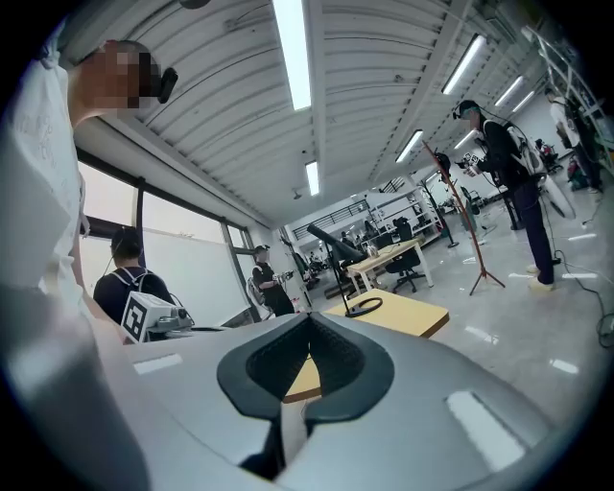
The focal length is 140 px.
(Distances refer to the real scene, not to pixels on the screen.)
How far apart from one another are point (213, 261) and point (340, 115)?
3.040 metres

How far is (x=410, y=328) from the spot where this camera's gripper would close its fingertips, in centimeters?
51.7

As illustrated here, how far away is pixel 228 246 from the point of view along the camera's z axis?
255.7 cm

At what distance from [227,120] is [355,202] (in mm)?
4718

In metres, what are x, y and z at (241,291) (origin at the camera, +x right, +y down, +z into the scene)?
(-1.209, 0.882, 2.408)

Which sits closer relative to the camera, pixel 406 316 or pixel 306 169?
pixel 406 316

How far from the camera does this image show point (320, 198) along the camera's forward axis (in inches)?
178.47

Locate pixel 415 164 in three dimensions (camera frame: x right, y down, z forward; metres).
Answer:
(3.802, -2.755, 4.027)

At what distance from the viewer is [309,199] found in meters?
4.404

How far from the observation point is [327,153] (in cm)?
265.8

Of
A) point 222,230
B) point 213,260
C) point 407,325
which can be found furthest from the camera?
point 222,230

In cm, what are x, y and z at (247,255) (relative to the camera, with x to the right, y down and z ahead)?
(-138.7, 29.9, 313.1)

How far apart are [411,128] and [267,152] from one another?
3246mm

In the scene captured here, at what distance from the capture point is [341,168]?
3.374 m

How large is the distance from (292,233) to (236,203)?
284.0 cm

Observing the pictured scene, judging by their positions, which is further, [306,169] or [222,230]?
[222,230]

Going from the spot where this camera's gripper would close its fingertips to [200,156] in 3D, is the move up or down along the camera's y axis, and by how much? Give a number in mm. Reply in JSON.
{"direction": "up", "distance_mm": 1232}

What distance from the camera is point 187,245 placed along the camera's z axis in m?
1.621

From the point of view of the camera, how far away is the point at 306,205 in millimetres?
4656

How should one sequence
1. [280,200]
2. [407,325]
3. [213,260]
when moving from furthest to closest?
[280,200] → [213,260] → [407,325]

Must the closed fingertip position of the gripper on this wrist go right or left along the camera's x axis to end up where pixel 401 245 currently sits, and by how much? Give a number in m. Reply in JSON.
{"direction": "right", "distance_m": 1.374}

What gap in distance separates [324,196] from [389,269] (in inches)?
123.79

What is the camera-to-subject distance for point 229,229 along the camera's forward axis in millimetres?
3009

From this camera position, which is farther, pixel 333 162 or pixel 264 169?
pixel 333 162

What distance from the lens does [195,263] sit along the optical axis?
1.646 m

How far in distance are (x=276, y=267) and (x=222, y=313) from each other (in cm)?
174.1

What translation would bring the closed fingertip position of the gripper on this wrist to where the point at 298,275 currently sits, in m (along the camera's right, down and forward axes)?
(-0.234, 0.822, 3.616)
